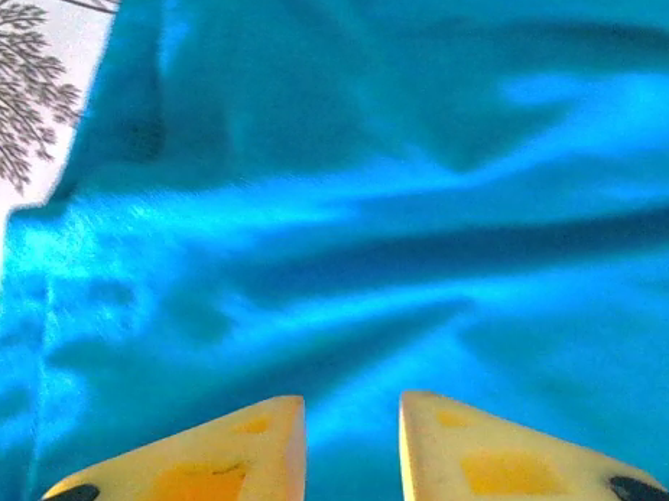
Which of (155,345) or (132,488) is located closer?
(132,488)

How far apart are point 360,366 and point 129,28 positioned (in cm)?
10.8

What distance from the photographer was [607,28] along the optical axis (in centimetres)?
16.8

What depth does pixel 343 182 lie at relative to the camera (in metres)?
0.152

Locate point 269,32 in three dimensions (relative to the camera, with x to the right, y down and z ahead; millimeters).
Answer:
(-17, -57, 144)

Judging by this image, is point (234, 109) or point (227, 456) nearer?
point (227, 456)

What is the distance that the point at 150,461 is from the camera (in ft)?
0.237

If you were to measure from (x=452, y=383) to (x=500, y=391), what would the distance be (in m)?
0.016

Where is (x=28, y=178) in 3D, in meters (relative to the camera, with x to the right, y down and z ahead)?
(-0.075, -0.018, 0.137)

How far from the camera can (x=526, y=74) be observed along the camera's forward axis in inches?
6.39

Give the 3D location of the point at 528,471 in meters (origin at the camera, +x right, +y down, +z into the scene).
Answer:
(0.025, 0.028, 0.073)

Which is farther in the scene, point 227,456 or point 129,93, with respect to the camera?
point 129,93

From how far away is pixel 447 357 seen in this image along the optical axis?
16.7cm

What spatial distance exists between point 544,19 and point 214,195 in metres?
0.110

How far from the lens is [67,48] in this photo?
0.135m

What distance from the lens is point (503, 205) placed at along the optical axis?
0.164m

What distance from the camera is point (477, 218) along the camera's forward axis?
16.2cm

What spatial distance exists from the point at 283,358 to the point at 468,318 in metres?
0.055

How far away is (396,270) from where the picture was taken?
0.159 meters

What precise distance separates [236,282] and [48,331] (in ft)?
0.155

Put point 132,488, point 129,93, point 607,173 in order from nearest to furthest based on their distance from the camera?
point 132,488
point 129,93
point 607,173

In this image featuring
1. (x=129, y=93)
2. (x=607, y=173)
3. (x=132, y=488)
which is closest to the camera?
(x=132, y=488)

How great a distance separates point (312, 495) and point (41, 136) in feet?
0.394
